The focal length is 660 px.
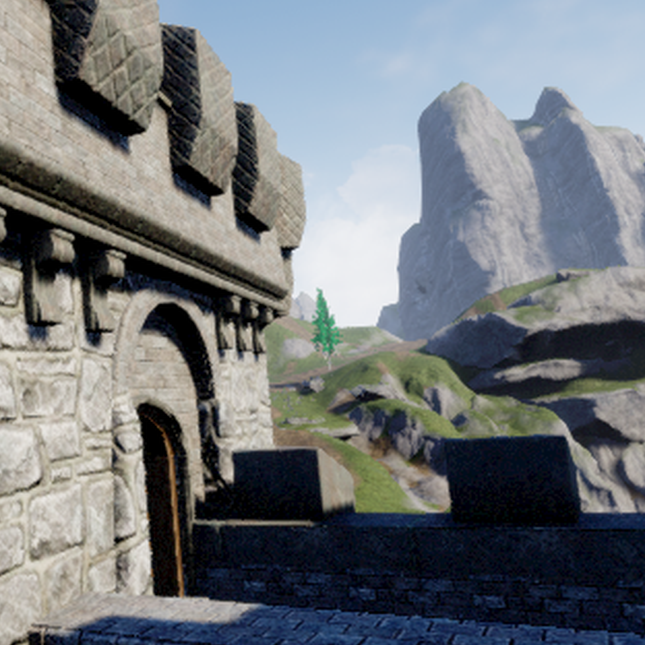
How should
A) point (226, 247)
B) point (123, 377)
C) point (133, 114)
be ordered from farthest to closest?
point (226, 247), point (123, 377), point (133, 114)

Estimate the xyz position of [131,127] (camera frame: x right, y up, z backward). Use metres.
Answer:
(-2.08, 2.08, -6.89)

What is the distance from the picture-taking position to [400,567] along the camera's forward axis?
26.9 feet

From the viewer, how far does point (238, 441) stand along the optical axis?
11098 millimetres

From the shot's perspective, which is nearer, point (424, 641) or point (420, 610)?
point (424, 641)

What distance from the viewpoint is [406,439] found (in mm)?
60284

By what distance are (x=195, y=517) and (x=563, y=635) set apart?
6191 mm

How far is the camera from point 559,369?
3025 inches

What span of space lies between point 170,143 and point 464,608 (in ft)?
21.9

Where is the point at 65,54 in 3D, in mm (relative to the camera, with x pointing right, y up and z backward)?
(-2373, 2439, -5813)

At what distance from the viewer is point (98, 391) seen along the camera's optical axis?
6807 millimetres

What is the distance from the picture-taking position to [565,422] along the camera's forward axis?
74.4m

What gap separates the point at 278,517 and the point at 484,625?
466cm

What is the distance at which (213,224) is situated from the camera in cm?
971

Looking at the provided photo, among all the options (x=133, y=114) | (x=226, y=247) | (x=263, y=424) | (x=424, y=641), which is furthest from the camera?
(x=263, y=424)

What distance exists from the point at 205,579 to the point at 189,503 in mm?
1081

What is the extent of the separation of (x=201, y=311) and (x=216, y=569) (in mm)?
3804

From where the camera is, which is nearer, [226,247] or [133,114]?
[133,114]

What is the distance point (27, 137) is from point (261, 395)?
319 inches

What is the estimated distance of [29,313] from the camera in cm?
570

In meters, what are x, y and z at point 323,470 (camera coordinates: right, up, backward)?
(-0.05, -2.01, -9.01)

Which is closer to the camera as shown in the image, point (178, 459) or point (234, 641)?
point (234, 641)

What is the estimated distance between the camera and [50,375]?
19.7 ft
